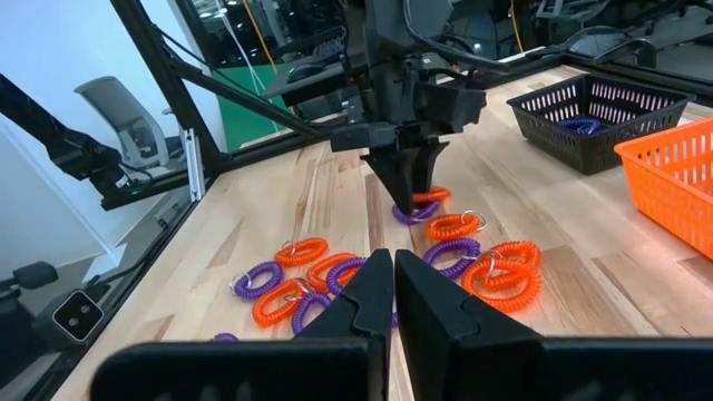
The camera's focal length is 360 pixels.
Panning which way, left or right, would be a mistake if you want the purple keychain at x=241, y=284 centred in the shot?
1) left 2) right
2)
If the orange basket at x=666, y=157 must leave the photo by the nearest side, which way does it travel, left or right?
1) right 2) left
1)
